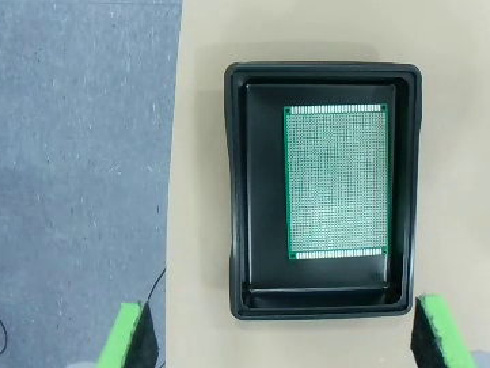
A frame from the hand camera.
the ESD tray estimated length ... 188 mm
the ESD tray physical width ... 133 mm
